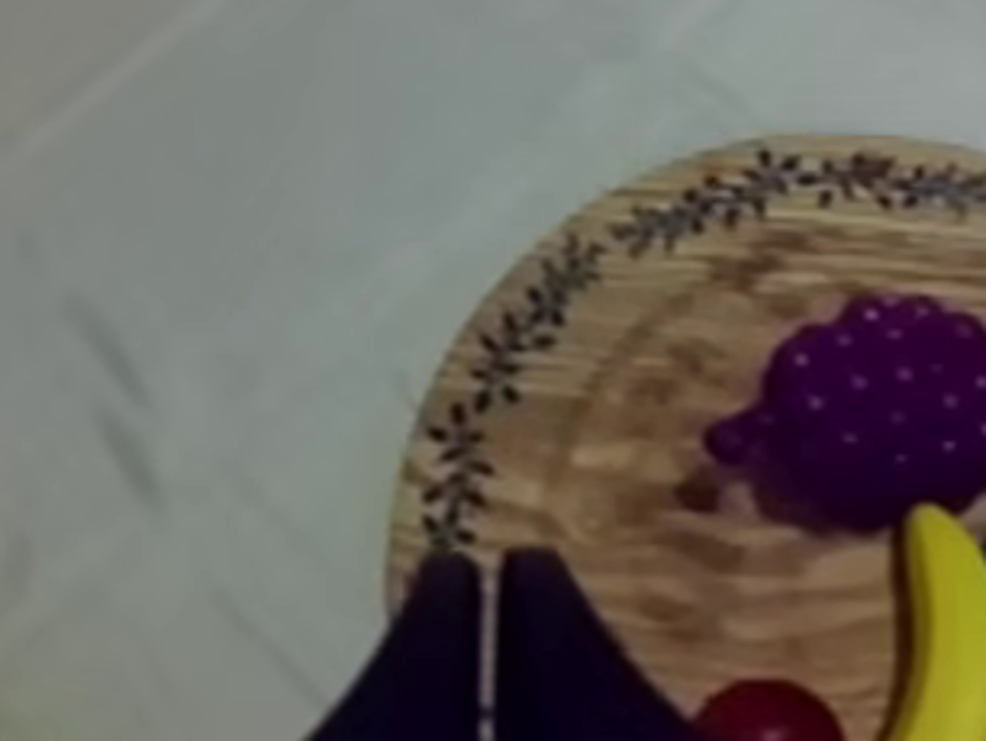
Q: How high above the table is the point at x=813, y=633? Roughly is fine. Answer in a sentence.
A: Relative to the table, the height of the point at x=813, y=633 is 0 cm.
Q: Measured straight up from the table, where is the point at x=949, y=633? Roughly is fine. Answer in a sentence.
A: Measured up from the table, the point at x=949, y=633 is at 3 cm.
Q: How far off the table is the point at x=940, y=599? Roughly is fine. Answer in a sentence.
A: Relative to the table, the height of the point at x=940, y=599 is 3 cm.
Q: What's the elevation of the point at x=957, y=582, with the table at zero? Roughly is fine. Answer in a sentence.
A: The point at x=957, y=582 is 3 cm above the table.
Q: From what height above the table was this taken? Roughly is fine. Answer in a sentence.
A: The camera is 41 cm above the table.
